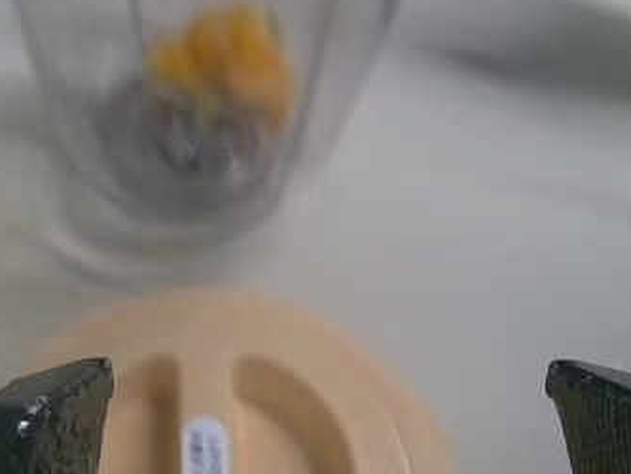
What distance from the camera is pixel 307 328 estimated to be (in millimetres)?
222

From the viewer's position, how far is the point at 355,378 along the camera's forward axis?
0.704ft

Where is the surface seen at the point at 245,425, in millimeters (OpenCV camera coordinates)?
(-20, 54, 209)

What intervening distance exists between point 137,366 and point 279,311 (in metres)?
0.046

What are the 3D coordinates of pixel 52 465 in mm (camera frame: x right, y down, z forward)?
(-26, 23, 71)

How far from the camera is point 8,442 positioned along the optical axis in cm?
6.5

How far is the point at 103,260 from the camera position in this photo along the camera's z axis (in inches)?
10.67

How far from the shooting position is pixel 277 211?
0.968 feet

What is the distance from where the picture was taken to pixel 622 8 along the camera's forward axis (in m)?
0.431

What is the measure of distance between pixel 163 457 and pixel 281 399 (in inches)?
1.44

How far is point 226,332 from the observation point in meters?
0.216

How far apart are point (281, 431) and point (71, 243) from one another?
0.383ft

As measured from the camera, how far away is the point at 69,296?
0.261 metres

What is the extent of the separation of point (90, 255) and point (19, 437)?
21.3 cm

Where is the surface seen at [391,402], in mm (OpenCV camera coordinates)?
(22, 48, 216)

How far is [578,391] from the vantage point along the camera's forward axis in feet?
0.309
